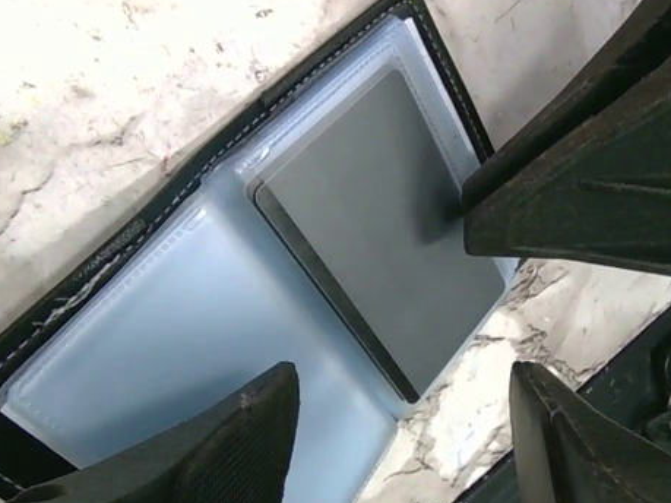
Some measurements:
<question>Camera distance of point 326,119? (in cm) Digits only.</question>
<answer>16.4</answer>
<question>Camera distance of point 493,363? (in cm) Digits only.</question>
<answer>22.9</answer>
<question>Camera distance of point 532,3? (in cm) Digits only.</question>
<answer>21.8</answer>
